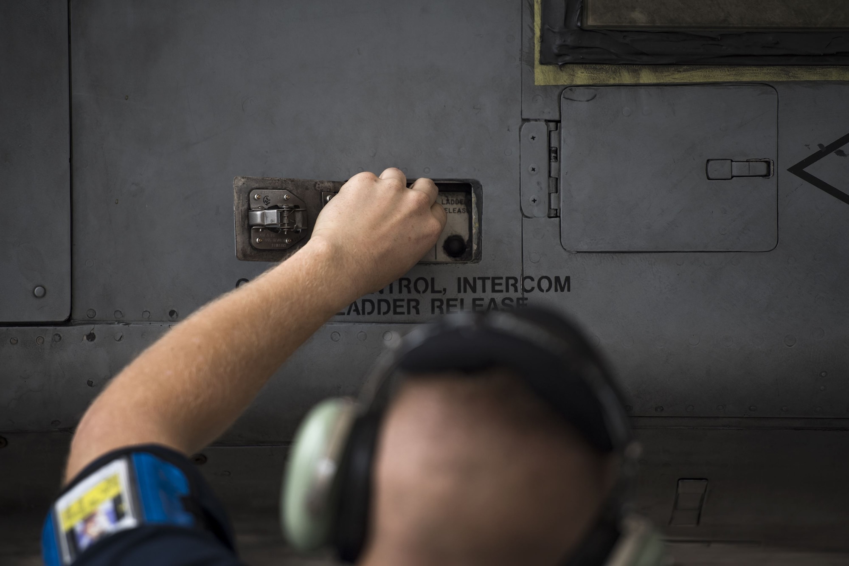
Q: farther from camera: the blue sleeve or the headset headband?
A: blue sleeve
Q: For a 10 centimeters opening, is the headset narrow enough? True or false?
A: false
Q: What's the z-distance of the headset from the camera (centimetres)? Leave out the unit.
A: 52.4
